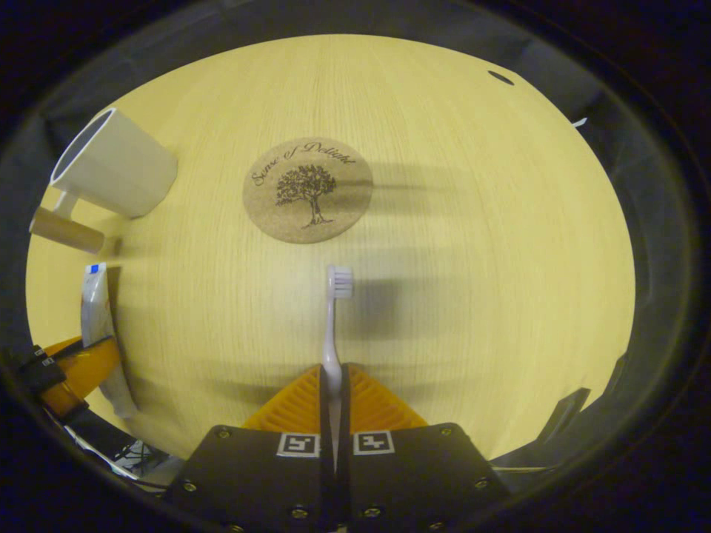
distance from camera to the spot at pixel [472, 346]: 14.9 cm.
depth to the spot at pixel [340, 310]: 15.0 cm.
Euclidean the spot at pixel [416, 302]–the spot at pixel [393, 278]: 2.4 cm.
